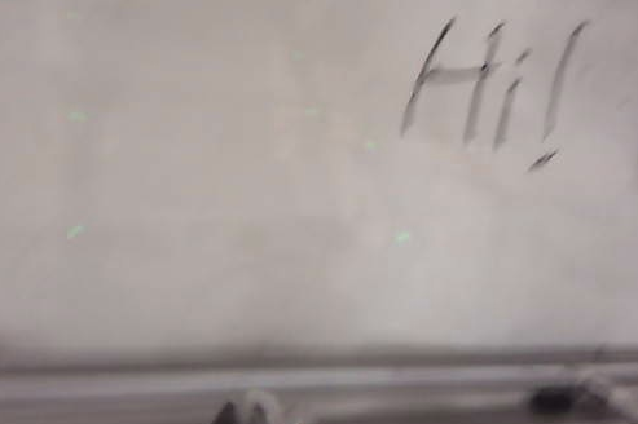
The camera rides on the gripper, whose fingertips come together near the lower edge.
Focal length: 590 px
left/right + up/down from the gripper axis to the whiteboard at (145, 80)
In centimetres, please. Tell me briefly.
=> It's 8.9 cm left and 4.3 cm down.
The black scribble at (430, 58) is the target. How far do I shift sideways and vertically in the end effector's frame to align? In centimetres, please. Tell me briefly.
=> Go 10.2 cm right and 4.4 cm down.
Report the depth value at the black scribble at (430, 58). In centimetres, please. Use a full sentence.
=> Seen from the camera, the black scribble at (430, 58) lies at a depth of 41.9 cm.
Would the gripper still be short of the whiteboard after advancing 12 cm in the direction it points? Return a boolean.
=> True
